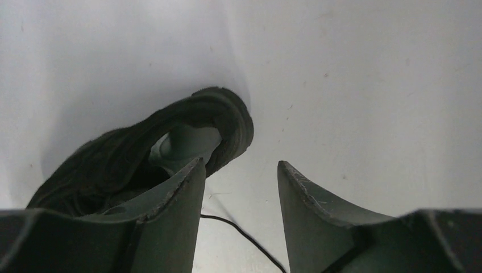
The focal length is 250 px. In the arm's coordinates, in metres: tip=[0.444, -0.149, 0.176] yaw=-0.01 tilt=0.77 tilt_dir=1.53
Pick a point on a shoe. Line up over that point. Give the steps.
Shoe: pixel (126, 161)
Going straight down, the gripper lands at: (237, 146)
Offset right in the image ~ -0.107 m
Offset up in the image ~ -0.016 m
Image right, in the arm's axes = (cos(yaw), sin(yaw)) = (cos(-0.01), sin(-0.01)) = (1.000, -0.010)
Image up, in the arm's axes = (-sin(yaw), cos(yaw)) = (0.010, 1.000)
Move = offset right * image right + offset up * image up = -0.107 * (1.000, -0.010) + (-0.016) * (0.010, 1.000) = (-0.107, -0.015) m
New position = tip + move = (0.444, -0.149) + (-0.107, -0.015) = (0.337, -0.164) m
Length of the move = sqrt((-0.107)**2 + (-0.015)**2) = 0.108 m
Lined up already (within 0.02 m)? 0.108 >= 0.02, so no
